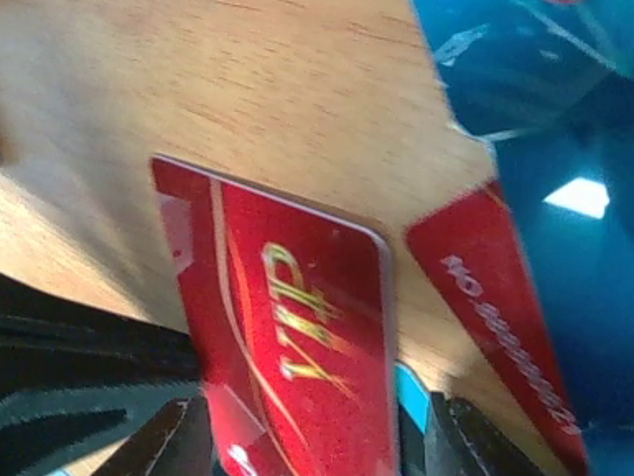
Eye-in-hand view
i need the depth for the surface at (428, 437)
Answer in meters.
0.098m.
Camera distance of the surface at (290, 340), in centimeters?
11.4cm.
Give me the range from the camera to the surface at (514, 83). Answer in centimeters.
6.0cm.
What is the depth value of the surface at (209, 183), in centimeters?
10.9cm.
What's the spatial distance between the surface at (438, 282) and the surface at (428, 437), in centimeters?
2.7cm.
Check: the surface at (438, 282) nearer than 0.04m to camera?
No.
